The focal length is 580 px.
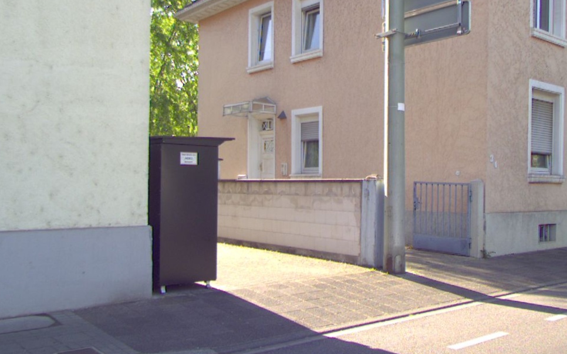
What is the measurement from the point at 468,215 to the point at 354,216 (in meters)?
3.37

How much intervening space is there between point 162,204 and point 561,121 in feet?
35.8

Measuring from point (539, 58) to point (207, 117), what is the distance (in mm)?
11269

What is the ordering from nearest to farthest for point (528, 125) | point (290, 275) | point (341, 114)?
point (290, 275) < point (528, 125) < point (341, 114)

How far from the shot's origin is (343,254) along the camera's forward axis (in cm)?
1041

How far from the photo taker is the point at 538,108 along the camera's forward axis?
45.0 ft

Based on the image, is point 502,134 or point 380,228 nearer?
point 380,228

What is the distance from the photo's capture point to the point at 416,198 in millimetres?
12978

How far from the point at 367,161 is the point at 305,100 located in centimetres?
294

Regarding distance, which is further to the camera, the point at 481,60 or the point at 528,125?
the point at 528,125

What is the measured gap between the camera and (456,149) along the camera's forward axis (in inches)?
498

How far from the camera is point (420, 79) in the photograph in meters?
13.4

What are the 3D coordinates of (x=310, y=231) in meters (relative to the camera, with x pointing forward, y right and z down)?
(11.18, 0.51, 1.02)

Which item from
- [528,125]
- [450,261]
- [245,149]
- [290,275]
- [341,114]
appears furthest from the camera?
[245,149]

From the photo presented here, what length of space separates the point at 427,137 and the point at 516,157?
1.97 m

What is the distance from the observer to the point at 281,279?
8.47 metres

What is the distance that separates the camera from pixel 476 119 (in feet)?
40.4

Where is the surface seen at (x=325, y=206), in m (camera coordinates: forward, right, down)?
(10.84, 0.79, 0.53)

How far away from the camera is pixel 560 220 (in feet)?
45.7

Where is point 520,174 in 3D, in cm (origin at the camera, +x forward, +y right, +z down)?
(1282, 525, -6)

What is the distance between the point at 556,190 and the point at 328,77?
251 inches

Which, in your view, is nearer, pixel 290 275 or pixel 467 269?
pixel 290 275

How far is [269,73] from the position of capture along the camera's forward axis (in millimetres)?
17880
